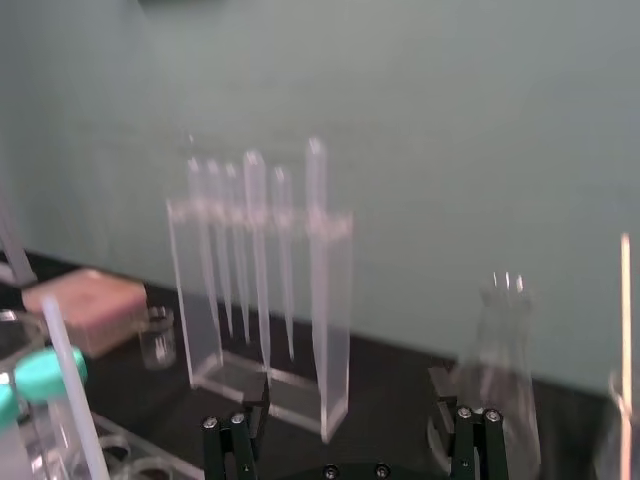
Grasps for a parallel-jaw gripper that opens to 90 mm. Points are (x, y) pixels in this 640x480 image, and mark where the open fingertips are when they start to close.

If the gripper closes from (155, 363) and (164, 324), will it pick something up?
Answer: Yes

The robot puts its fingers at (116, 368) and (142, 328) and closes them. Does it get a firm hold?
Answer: No

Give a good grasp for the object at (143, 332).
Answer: [[131, 350], [186, 336]]

